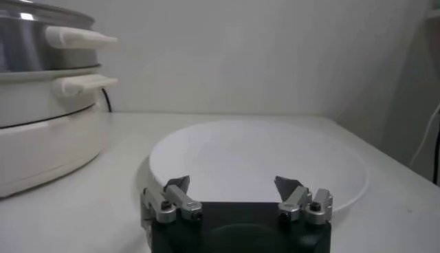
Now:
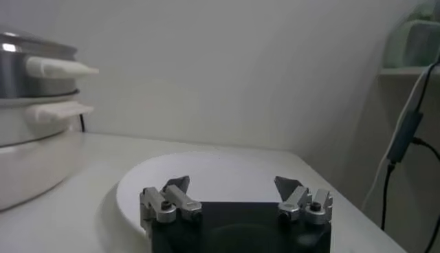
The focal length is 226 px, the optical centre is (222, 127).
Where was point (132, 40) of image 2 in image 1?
[147, 11]
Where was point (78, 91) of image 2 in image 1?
[100, 65]
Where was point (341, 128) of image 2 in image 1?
[379, 86]
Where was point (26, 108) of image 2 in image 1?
[52, 81]
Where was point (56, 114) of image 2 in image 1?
[81, 85]
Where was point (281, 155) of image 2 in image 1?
[313, 120]
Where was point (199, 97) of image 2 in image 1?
[222, 66]
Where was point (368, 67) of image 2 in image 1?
[413, 11]
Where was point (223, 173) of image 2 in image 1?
[254, 140]
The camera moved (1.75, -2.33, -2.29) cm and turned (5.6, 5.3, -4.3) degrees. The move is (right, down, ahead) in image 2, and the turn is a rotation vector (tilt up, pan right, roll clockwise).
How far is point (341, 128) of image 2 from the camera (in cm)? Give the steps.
Match in image 1: (379, 86)
Lens distortion: small
Corrected for the turn = (379, 86) rotated by (-5.6, -5.3, 4.3) degrees = (350, 120)
Parallax in x = 350 - 341 = 9 px, too small to triangulate
Estimated depth ≈ 70.9 cm
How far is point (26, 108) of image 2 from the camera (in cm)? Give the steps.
Match in image 1: (52, 81)
Lens distortion: small
Corrected for the turn = (52, 81) rotated by (-5.6, -5.3, 4.3) degrees = (24, 87)
Parallax in y = 87 - 108 = -21 px
Pixels from centre = 87 - 127 = -40 px
Depth = (focal length · move down - pixels from centre · move ahead) / parallax = (226 · (-2.33) - (-40) · (-2.29)) / (-21) = (-526.58 - 91.6) / (-21) = -618.18 / (-21) = 29.4 cm
